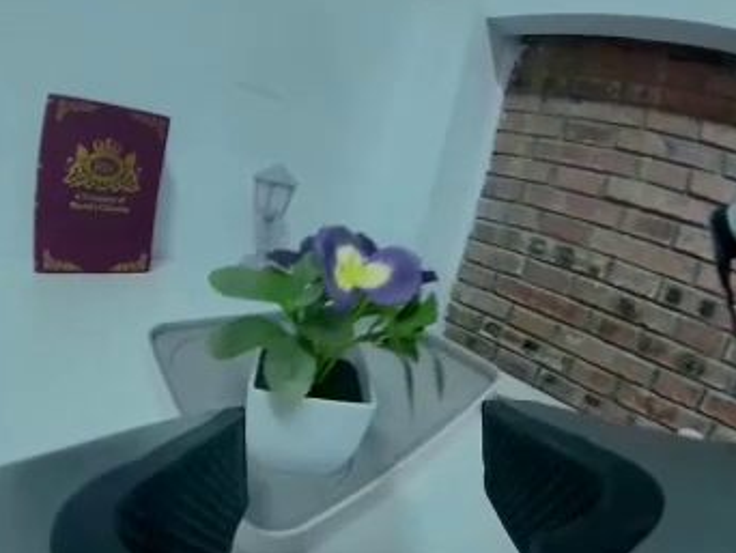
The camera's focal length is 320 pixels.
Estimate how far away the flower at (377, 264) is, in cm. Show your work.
True size ~ 4.6 cm
Opposite edges: (323, 269), (417, 261)
Apparent size = sqrt((417 - 323)**2 + (269 - 261)**2) = 94 px
Depth = focal length * true size / apparent size = 320 * 4.6 / 94 = 15.7 cm
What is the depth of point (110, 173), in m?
0.344
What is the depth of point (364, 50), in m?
0.617
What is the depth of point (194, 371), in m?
0.228
